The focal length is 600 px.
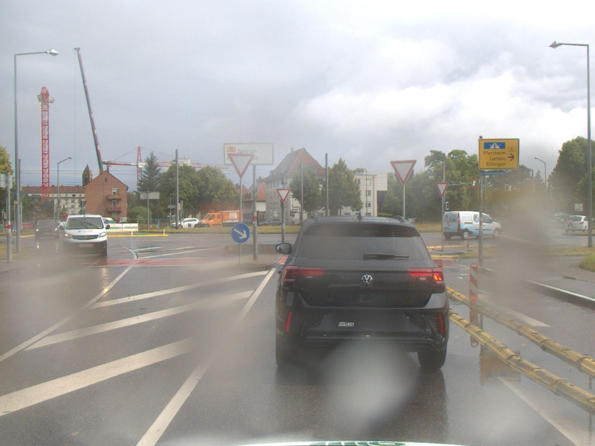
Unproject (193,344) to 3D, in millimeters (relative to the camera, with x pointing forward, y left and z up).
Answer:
(7301, 1253, -1396)

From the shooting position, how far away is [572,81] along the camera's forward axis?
21.0m

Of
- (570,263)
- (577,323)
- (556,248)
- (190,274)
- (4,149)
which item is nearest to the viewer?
(577,323)

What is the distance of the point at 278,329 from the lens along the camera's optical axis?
18.5 ft

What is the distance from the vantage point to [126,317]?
391 inches

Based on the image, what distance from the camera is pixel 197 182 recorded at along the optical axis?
18.0 m

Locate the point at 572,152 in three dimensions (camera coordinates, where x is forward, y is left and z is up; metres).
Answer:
(21.04, -9.82, 2.41)

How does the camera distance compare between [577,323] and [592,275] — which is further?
[592,275]

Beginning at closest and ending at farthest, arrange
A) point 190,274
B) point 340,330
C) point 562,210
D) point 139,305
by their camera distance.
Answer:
point 340,330 < point 139,305 < point 190,274 < point 562,210

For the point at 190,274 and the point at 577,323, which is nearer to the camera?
the point at 577,323

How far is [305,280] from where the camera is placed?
5.71m

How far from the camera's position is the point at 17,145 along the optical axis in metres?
30.8

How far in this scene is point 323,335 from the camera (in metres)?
5.66

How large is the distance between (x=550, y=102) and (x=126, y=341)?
1847 cm

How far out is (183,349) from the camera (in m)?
7.21

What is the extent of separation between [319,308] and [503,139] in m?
18.3

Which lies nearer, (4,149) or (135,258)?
(135,258)

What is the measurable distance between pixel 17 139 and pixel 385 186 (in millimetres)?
21121

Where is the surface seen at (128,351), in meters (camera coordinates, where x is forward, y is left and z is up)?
(7.19, 1.99, -1.44)

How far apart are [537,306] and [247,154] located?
1366 centimetres

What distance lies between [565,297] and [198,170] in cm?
1395

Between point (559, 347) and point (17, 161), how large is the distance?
2945 centimetres

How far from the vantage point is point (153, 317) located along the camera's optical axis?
9734 mm
